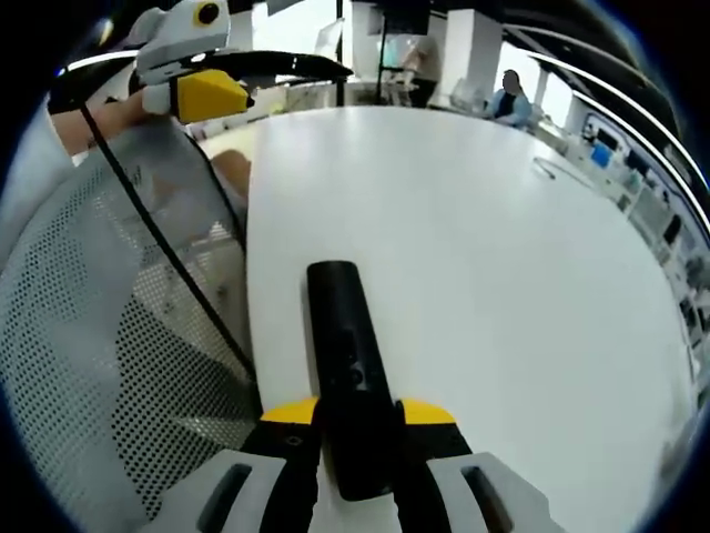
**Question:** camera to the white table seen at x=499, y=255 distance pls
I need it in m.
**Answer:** It's 0.194 metres away.

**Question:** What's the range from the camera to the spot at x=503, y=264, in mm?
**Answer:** About 188 millimetres from the camera.

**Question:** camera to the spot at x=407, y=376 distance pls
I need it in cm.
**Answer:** It's roughly 13.1 centimetres from the lens.

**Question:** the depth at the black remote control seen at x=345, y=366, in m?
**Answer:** I'd say 0.112 metres.

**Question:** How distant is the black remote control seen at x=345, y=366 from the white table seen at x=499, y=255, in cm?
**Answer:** roughly 17.9 centimetres

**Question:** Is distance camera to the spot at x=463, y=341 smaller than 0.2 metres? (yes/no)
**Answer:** Yes.

